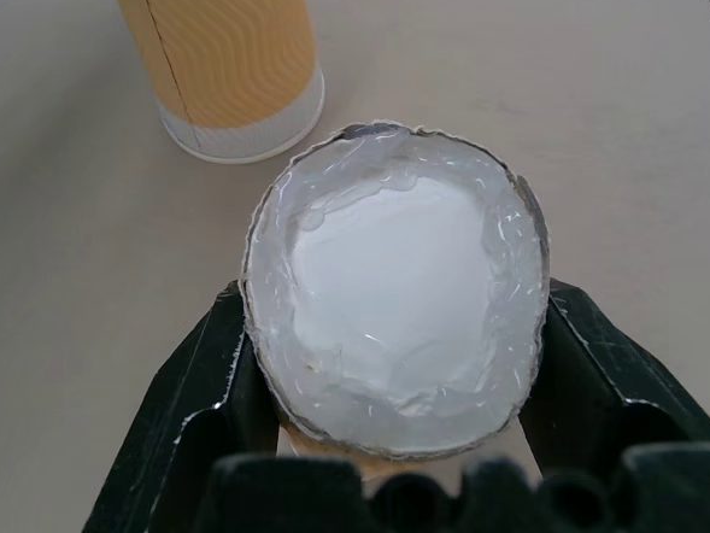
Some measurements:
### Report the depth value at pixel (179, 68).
14.8 cm

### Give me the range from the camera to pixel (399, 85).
20.2 cm

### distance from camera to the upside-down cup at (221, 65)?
14.7 cm

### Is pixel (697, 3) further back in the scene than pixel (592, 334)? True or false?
true

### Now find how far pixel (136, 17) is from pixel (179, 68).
1.7 cm

